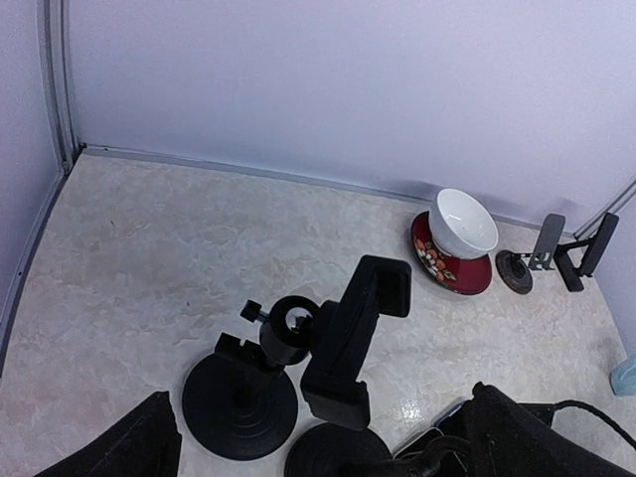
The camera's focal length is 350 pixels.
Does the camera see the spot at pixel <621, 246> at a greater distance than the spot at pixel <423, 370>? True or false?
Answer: true
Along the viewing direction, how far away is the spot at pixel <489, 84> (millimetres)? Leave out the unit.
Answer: 447
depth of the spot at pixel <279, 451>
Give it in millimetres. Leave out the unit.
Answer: 294
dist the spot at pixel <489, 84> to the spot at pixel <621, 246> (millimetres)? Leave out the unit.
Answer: 647
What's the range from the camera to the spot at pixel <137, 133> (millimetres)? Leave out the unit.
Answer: 459
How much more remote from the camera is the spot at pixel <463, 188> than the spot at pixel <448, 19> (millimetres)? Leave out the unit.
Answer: 258
